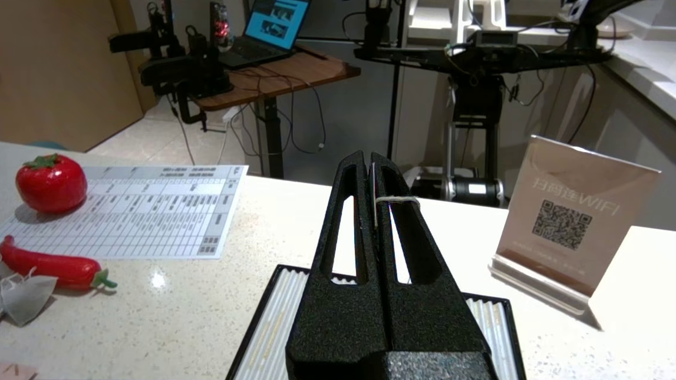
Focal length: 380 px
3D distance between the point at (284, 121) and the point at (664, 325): 169.5 centimeters
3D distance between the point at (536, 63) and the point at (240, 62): 93.6 centimeters
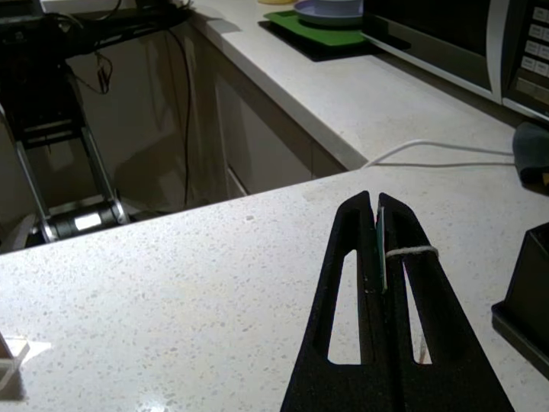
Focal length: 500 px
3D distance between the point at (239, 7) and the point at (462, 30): 74.2 centimeters
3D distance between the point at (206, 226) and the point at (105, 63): 118.7 centimeters
